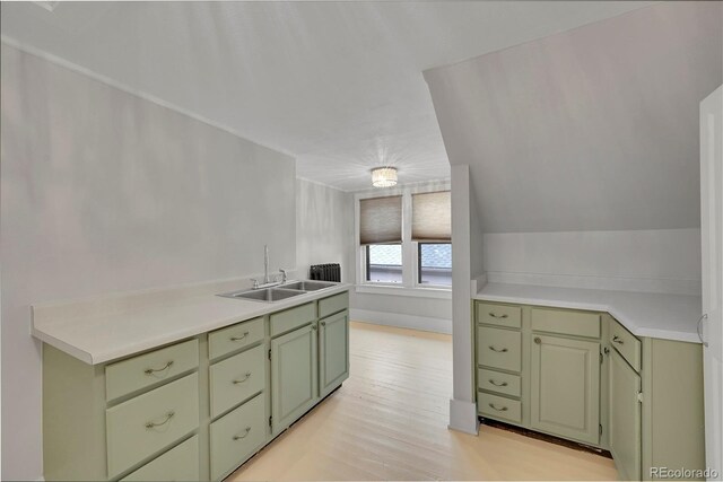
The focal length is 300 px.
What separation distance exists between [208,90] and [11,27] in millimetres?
806

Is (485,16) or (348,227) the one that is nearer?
(485,16)

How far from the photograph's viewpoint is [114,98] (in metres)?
1.78

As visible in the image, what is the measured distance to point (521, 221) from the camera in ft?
8.30

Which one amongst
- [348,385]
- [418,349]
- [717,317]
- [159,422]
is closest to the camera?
[717,317]

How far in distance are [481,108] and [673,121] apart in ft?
3.18

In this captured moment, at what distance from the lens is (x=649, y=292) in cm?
222

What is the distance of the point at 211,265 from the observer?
92.7 inches

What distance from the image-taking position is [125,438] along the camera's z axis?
1.24 m

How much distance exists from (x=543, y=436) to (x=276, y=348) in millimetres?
1915

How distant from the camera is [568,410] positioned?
194 centimetres

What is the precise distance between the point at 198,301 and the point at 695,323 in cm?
280

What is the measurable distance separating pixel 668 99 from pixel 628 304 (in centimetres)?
116

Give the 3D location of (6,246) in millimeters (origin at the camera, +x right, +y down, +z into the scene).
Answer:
(-1633, 26, 1391)

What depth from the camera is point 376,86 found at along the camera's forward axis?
5.97 feet

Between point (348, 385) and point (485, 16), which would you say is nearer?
point (485, 16)

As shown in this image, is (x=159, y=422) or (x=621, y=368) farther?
(x=621, y=368)

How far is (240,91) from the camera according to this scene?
6.19 ft

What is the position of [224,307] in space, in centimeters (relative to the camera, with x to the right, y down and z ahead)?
(-86, 42, 189)

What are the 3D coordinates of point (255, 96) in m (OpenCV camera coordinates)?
(-0.68, -0.93, 1.94)

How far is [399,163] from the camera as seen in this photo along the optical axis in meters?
3.39

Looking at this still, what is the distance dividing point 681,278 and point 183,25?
11.1 ft

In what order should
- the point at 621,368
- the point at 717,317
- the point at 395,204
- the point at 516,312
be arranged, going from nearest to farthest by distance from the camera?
the point at 717,317
the point at 621,368
the point at 516,312
the point at 395,204
